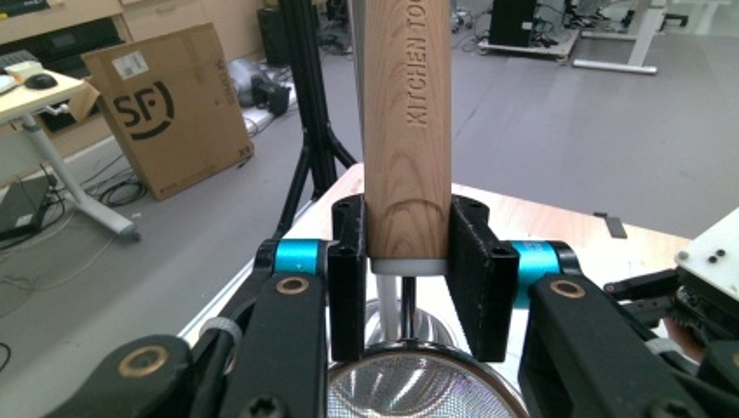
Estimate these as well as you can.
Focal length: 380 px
Between the strainer at (406, 131) and the spot at (567, 18), what's the distance?
A) 8.3 metres
B) 2.1 metres
C) 4.2 metres
C
Please tell me the depth of the spot at (711, 114) as seen from the camera.
A) 1.0 metres
B) 4.3 metres
C) 2.1 metres
C
Need depth of the spot at (523, 65) from the camera.
A) 2.8 metres
B) 1.6 metres
A
